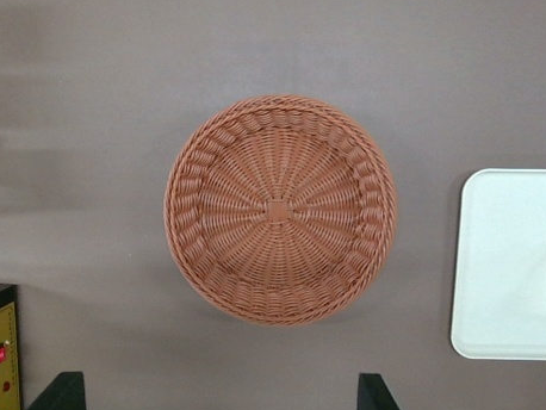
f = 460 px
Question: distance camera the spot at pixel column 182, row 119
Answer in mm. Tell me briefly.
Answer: Depth: 630 mm.

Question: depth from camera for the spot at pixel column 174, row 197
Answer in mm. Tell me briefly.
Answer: 591 mm from the camera.

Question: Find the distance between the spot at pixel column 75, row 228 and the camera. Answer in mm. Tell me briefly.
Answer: Roughly 651 mm from the viewpoint.

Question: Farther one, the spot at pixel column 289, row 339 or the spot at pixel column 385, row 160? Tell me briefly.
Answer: Farther: the spot at pixel column 289, row 339

